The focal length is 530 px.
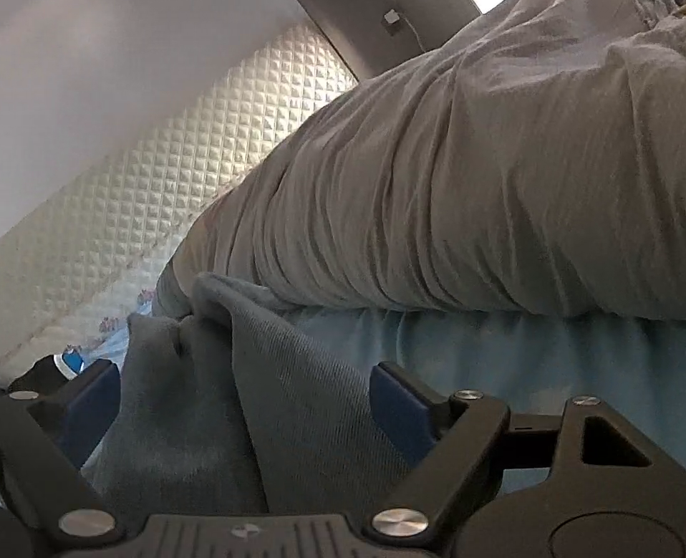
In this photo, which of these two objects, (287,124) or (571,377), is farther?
(287,124)

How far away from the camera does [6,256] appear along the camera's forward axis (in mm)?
1529

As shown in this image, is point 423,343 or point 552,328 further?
point 423,343

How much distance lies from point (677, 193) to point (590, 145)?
59mm

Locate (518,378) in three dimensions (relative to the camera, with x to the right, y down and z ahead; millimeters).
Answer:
(127, 71, 368)

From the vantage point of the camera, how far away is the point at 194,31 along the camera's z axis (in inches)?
69.58

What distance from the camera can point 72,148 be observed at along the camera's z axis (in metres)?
1.653

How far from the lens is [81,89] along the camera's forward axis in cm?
164.4

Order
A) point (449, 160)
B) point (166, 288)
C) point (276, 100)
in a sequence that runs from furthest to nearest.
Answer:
point (276, 100)
point (166, 288)
point (449, 160)

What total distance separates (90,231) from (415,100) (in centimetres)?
148.1

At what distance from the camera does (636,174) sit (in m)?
0.244

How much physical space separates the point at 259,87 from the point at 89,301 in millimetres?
947

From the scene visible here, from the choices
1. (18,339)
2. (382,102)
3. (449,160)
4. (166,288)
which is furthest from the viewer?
(18,339)

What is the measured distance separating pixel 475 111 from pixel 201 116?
5.114 feet

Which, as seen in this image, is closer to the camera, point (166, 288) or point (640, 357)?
point (640, 357)

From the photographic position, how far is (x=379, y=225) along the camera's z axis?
0.439 metres

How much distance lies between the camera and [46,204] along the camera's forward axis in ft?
5.136

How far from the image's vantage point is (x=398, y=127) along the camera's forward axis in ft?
1.403

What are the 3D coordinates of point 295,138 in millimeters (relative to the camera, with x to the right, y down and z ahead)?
(-57, -173, 650)

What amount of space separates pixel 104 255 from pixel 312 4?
121.5 centimetres

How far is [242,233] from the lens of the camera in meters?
0.698

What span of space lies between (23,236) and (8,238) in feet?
0.174

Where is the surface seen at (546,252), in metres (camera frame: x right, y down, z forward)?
(0.128, -0.014, 0.319)
